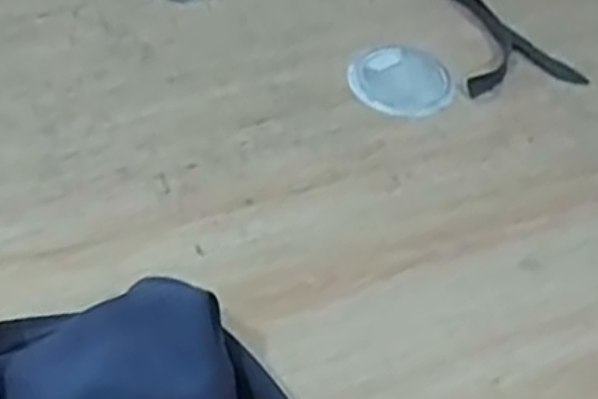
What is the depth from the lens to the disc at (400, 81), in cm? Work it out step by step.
Edge pixels: (347, 81), (452, 81)
Physical span parallel to the image plane ≈ 6.6 cm
Span in pixels = 452 − 347 = 105 px
Focal length ≈ 940 px
Depth = focal length × physical span / span in pixels = 940 × 6.6 / 105 = 59.1 cm
